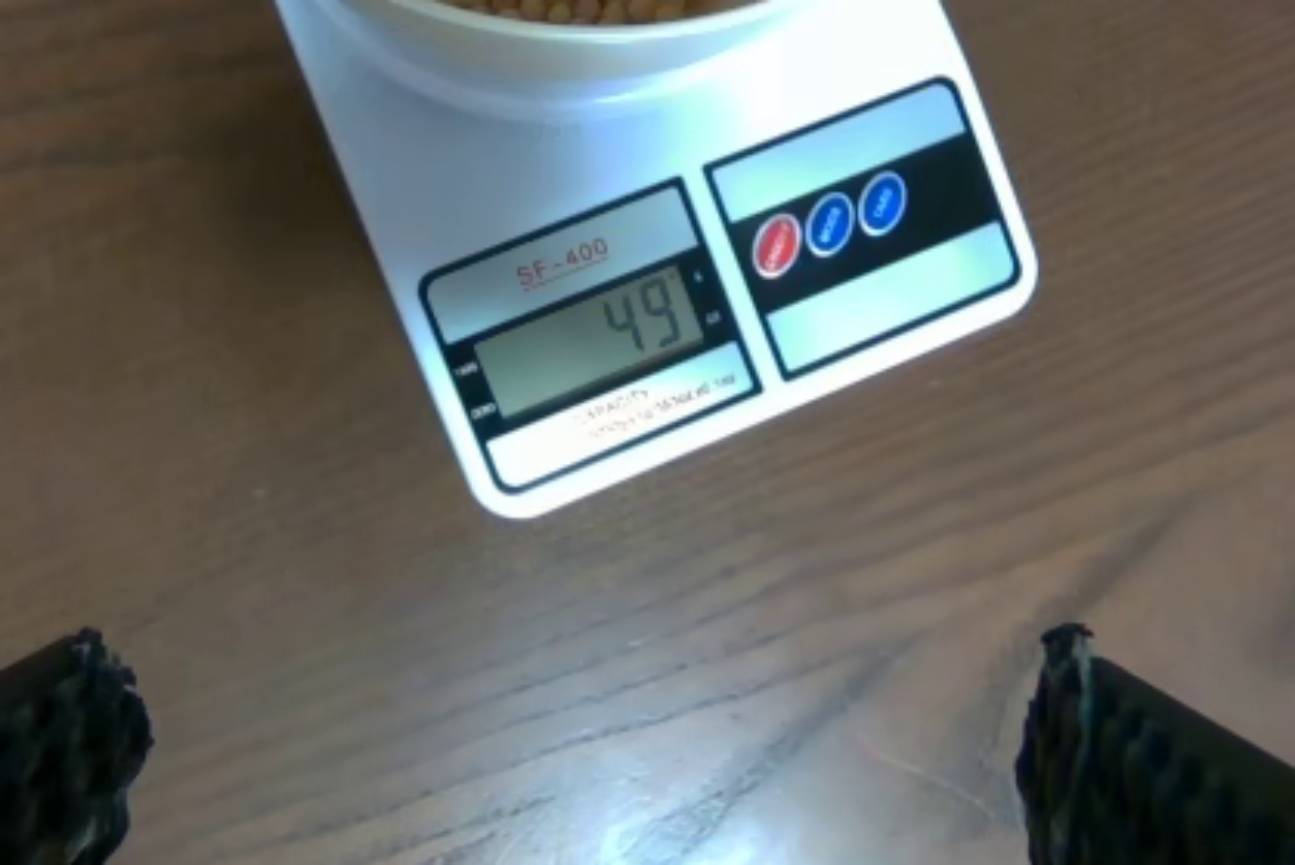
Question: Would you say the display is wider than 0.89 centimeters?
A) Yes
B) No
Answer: A)

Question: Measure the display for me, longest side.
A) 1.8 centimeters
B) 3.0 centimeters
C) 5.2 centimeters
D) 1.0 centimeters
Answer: C)

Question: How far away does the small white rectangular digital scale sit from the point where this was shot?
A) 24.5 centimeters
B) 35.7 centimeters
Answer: A)

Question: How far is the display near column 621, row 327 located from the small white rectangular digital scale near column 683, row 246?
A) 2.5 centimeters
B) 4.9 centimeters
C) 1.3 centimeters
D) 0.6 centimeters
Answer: A)

